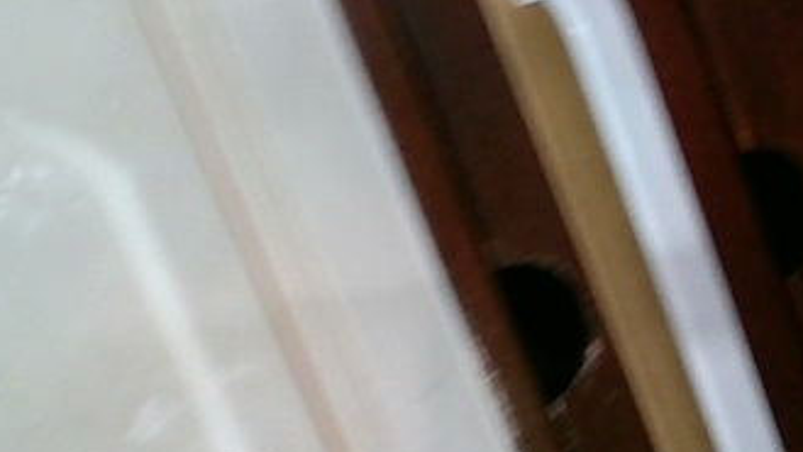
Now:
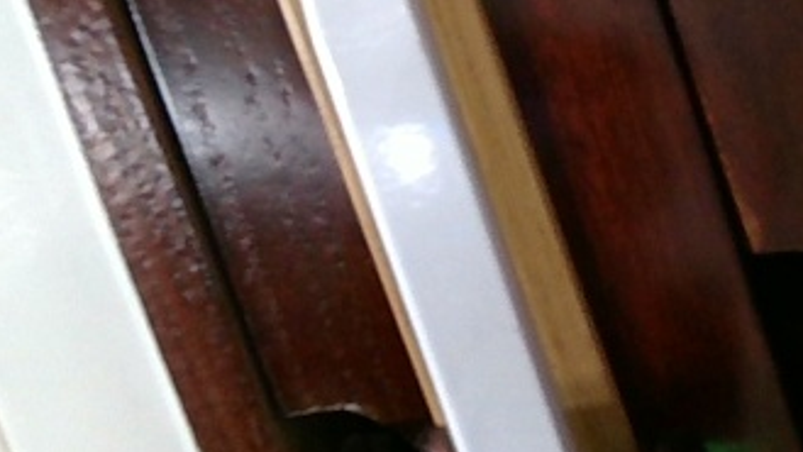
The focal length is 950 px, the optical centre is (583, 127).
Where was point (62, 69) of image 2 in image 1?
[358, 59]
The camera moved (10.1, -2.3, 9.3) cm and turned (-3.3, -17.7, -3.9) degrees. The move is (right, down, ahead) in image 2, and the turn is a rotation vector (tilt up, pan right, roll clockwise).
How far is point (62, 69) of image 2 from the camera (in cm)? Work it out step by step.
In image 1: (358, 59)
Lens distortion: small
With the camera's turn undone = (358, 59) rotated by (3.3, 17.7, 3.9) degrees = (662, 1)
Parallax in x = 662 - 62 = 600 px
Pixels from centre = 662 - 583 = 79 px
Depth = (focal length · move right - pixels from centre · move ahead) / parallax = (950 · 10.1 - 79 · 9.3) / 600 = (9595 - 734.7) / 600 = 8860.3 / 600 = 14.8 cm
